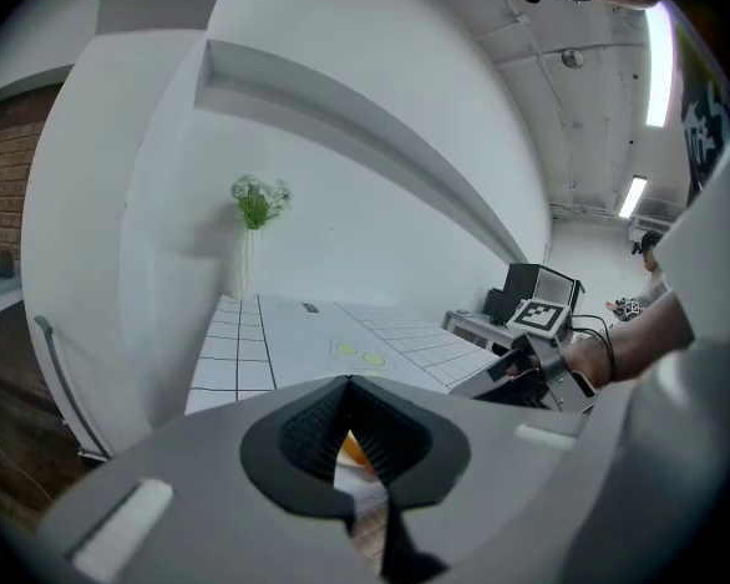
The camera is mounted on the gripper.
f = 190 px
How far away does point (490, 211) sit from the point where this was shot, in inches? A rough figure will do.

42in.

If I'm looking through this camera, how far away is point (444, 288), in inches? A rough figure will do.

47in.

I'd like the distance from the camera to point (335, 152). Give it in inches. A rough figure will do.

23in.

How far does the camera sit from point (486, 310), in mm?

1568mm.

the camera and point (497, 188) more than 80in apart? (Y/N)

N.

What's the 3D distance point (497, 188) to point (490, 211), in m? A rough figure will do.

0.20m.

